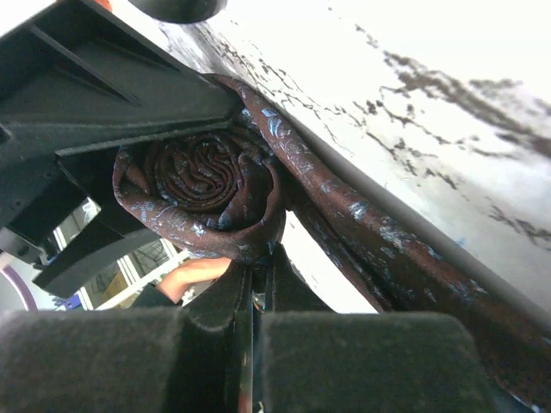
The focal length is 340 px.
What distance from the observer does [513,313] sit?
0.060 metres

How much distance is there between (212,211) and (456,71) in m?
0.095

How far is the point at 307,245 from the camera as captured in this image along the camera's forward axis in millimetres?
214

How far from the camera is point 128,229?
177 mm

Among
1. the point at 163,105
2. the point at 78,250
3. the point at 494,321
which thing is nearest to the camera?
the point at 494,321

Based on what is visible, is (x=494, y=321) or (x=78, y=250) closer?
(x=494, y=321)

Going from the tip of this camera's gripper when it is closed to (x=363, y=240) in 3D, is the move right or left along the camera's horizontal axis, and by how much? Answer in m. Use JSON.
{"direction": "right", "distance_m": 0.029}

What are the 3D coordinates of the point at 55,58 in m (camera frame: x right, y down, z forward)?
(-0.085, -0.057, 0.128)

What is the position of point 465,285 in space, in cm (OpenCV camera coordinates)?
(3.7, 1.5, 6.6)

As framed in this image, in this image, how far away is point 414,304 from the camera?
8.8 centimetres

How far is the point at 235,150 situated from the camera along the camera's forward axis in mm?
126

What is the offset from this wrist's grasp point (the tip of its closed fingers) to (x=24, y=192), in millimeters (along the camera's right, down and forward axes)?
(-109, -27, 3)

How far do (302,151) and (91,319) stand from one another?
0.242ft

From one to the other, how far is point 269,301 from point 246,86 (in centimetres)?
7.3

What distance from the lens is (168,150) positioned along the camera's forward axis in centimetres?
13.4

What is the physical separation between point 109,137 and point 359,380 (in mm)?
119

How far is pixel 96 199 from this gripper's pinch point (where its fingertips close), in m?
0.100

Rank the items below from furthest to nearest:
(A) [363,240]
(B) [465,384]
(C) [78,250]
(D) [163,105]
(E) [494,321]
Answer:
1. (C) [78,250]
2. (D) [163,105]
3. (A) [363,240]
4. (E) [494,321]
5. (B) [465,384]

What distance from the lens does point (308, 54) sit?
0.070 metres

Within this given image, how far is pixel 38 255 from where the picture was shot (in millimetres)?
173

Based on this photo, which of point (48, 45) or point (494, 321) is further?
point (48, 45)

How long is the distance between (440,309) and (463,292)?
12 mm

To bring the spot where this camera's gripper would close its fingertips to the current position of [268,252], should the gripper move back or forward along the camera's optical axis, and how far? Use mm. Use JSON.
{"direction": "back", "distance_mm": 33}

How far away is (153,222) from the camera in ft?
0.395

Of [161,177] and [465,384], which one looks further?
[161,177]

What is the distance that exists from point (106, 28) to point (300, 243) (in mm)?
162

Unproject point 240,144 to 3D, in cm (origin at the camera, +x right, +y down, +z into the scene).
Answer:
(-1.4, -2.4, 12.6)
